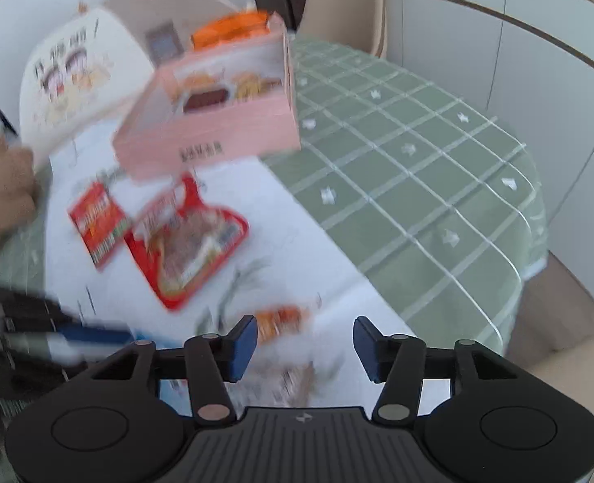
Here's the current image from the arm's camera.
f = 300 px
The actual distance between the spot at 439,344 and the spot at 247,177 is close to 22 cm.
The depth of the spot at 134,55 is 41 cm.
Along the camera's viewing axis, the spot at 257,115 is 26 cm out.
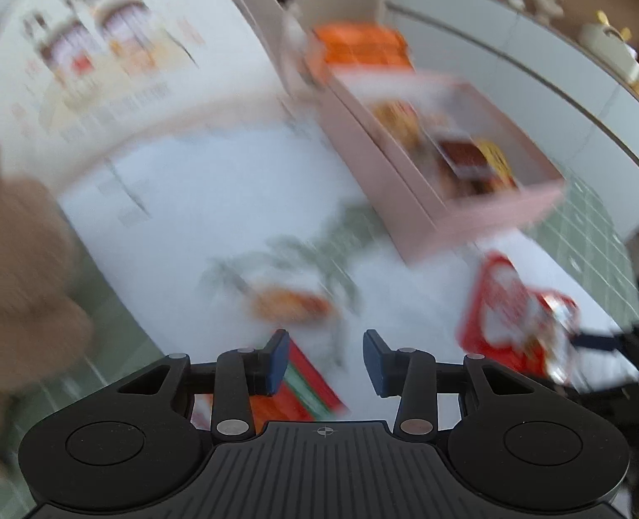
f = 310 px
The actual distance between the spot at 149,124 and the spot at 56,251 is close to 19 cm.
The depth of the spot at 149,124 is 26 cm.
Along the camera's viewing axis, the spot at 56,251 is 13 cm out.
